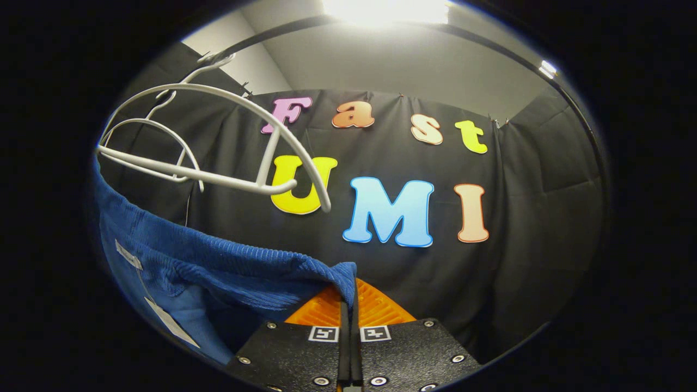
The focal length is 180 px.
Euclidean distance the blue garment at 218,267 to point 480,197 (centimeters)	88.1
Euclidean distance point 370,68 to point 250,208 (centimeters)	228.2
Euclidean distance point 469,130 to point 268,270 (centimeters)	110.4
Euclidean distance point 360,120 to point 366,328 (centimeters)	90.6
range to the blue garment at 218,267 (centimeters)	11.8
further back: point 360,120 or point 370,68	point 370,68
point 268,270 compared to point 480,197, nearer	point 268,270
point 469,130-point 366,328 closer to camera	point 366,328
